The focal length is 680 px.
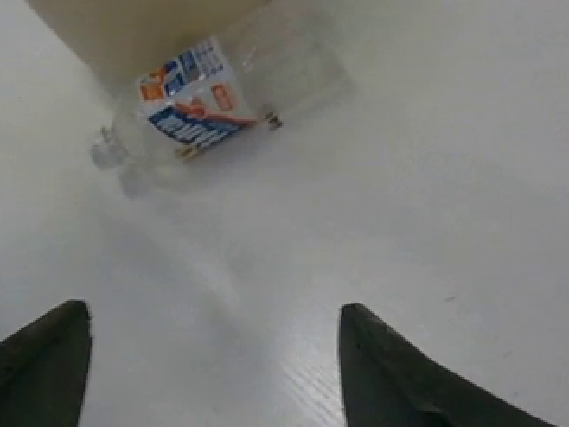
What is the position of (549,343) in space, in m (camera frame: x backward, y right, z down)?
(-0.385, 0.146, 0.072)

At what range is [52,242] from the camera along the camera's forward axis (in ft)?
1.784

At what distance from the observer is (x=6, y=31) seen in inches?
28.50

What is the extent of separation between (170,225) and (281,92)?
13.6cm

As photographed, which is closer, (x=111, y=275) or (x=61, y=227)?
(x=111, y=275)

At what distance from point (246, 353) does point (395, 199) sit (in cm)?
14.2

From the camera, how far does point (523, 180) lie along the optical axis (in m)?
0.440

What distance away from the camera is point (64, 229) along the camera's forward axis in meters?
0.547

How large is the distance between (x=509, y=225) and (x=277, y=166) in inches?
6.71

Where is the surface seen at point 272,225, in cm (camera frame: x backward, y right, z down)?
(-48.4, -0.9, 0.9)

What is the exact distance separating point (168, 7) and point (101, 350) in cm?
26.3

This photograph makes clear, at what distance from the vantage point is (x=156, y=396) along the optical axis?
44.4 centimetres

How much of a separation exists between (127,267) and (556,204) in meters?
0.300

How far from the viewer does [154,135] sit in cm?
50.4

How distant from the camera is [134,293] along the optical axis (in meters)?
0.493

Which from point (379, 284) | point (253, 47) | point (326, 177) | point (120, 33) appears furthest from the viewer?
point (253, 47)

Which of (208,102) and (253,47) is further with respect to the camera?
(253,47)

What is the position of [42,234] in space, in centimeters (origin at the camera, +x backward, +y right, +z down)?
(-55.3, -20.2, 1.7)

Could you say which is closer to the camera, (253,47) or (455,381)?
(455,381)

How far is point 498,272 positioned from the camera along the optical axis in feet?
1.359

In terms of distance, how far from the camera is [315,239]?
1.531ft

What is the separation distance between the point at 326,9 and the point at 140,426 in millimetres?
364

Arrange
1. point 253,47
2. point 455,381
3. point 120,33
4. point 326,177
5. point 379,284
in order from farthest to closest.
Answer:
point 253,47 > point 120,33 > point 326,177 > point 379,284 > point 455,381
